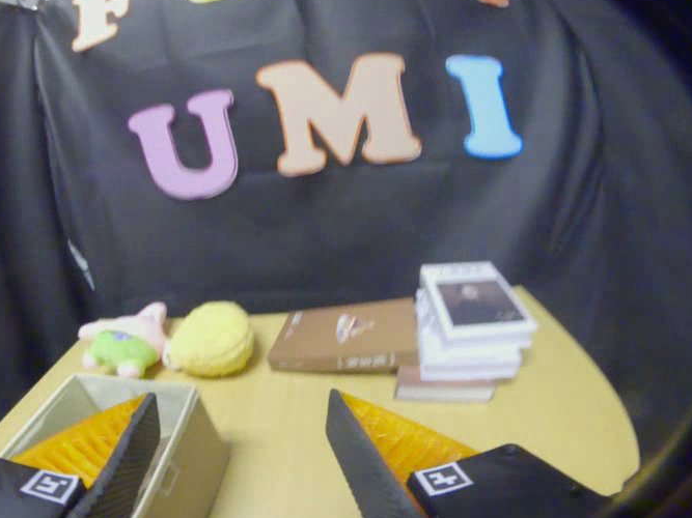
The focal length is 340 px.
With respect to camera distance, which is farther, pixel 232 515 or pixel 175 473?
pixel 232 515

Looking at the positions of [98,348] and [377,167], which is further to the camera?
[377,167]

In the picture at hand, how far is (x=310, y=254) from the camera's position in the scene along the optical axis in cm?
96.4

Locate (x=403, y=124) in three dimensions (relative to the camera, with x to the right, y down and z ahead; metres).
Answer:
(0.171, -0.397, 0.830)

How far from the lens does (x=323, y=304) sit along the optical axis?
1.022 metres

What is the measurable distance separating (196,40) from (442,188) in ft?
2.712

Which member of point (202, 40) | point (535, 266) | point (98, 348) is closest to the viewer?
point (98, 348)

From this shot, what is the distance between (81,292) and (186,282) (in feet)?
1.287

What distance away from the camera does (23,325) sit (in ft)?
2.013

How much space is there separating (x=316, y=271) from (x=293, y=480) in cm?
68.9

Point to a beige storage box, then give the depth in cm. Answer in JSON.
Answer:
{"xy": [184, 477], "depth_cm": 25.5}

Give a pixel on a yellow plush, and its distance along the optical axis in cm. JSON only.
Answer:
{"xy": [212, 338], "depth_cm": 55.8}

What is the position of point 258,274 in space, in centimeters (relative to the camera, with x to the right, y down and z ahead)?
(-25.5, 5.1, 98.1)

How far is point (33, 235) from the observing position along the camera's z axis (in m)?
0.678

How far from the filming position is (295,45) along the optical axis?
0.728 meters

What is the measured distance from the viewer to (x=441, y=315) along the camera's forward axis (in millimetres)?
593

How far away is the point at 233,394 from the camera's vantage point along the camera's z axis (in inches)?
21.48

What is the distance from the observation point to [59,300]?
76.1 cm

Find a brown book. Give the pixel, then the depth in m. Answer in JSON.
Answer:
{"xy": [348, 336], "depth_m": 0.625}

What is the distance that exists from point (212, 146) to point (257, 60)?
30.9 cm

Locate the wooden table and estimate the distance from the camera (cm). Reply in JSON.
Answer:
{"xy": [291, 508], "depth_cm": 31.5}
